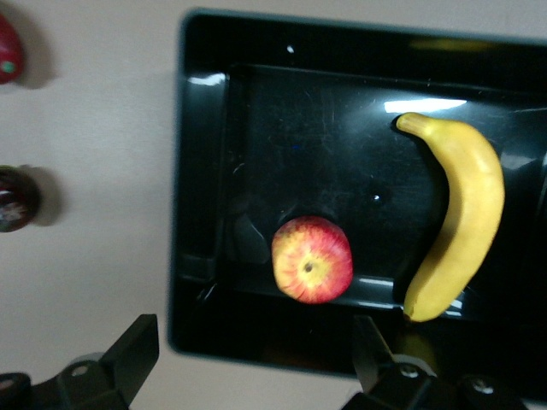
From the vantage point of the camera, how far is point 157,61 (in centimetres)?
30.4

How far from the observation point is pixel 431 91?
290mm

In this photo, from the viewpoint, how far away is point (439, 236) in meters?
0.299

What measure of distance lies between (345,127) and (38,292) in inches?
14.63

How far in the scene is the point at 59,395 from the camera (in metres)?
0.097

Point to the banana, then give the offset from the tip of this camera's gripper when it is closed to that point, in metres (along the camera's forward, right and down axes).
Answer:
(458,226), offset (0.113, 0.164, -0.047)

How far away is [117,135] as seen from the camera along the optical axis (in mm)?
320

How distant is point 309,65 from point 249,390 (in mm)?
346

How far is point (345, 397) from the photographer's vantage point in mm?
366

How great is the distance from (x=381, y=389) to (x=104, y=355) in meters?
0.094

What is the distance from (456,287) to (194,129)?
0.829 feet

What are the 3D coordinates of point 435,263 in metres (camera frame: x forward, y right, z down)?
(0.291, 0.141, 0.048)

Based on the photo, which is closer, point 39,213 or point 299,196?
point 299,196

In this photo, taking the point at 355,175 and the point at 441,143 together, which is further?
the point at 355,175

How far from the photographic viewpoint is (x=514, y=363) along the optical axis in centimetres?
27.5

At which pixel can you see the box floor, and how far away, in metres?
(269, 171), 0.315 metres

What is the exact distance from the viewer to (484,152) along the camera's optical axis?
0.267 metres

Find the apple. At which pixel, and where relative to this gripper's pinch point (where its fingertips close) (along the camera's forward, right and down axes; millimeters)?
[313,258], offset (98, 40, -23)

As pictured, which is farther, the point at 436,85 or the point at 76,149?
the point at 76,149

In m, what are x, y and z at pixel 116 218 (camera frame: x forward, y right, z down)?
(0.339, -0.164, 0.010)
